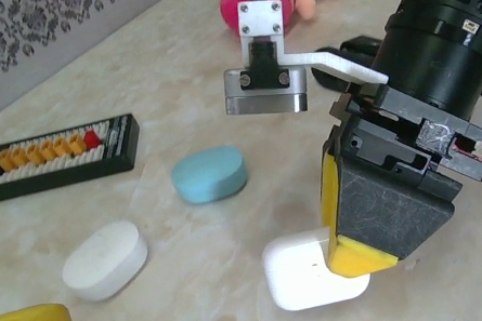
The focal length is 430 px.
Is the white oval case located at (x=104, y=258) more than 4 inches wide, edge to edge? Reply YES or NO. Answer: NO.
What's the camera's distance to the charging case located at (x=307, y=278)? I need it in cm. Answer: 23.4
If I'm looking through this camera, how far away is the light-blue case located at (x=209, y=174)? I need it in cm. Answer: 33.4
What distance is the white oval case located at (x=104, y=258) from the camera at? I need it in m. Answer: 0.292
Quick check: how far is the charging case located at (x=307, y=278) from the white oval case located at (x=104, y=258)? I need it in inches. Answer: 5.8
